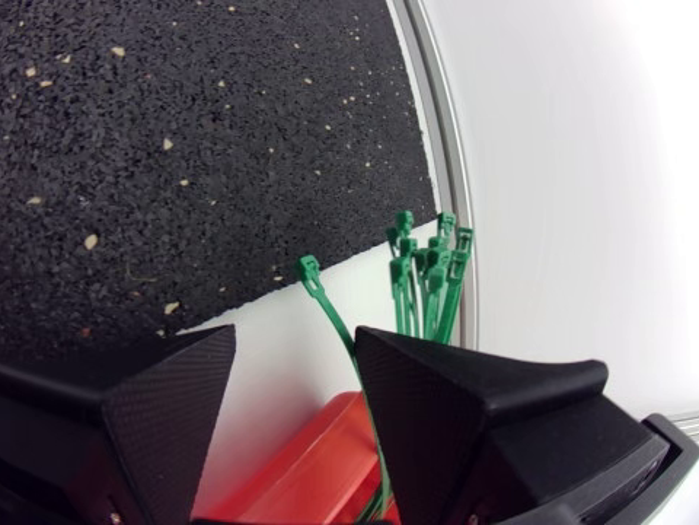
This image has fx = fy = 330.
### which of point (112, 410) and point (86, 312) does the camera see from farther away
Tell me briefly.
I'd go with point (86, 312).

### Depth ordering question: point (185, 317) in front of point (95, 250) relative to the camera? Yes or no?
no

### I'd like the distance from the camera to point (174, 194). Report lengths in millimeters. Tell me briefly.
It's roughly 107 mm from the lens.

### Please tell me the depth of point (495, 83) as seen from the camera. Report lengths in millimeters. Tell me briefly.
390 mm, roughly.

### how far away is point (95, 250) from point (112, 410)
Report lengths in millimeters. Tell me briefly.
roughly 64 mm

